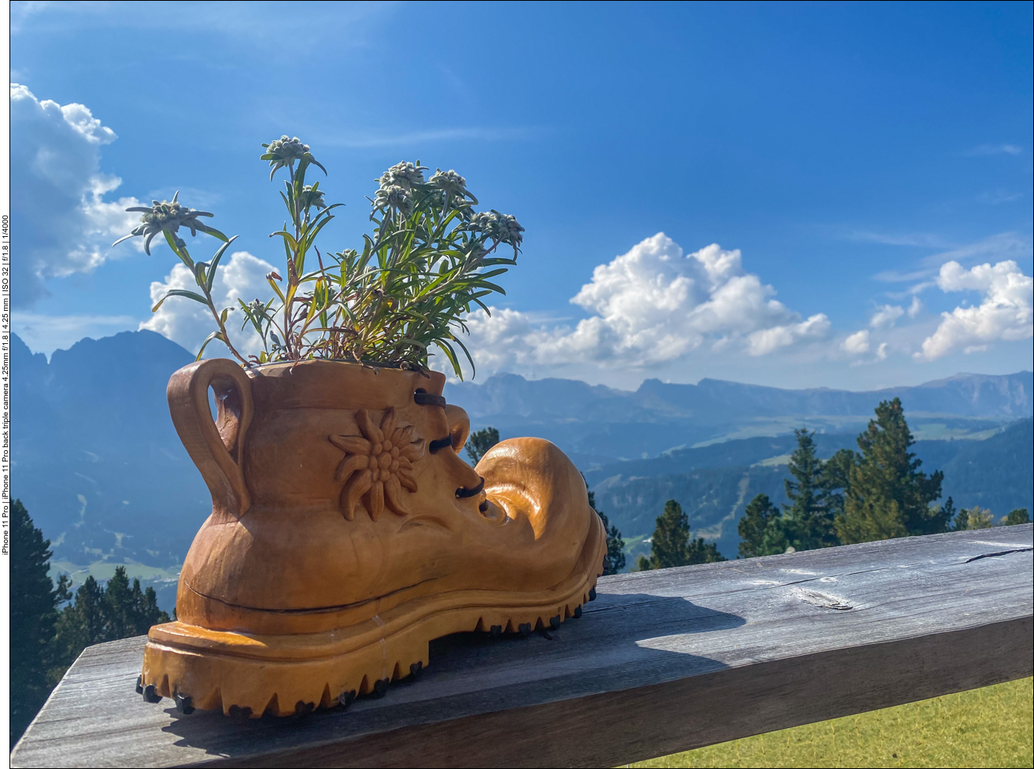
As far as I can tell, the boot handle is 437 millimetres from the camera.
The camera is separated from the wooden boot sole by 439 millimetres.
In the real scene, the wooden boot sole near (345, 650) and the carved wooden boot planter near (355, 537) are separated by 62 millimetres, point to point.
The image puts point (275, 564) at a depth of 436 millimetres.
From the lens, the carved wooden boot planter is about 455 millimetres away.
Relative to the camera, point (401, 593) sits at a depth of 490 millimetres.
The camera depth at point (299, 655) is 420 millimetres.
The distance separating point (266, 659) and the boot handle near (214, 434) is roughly 124 millimetres.
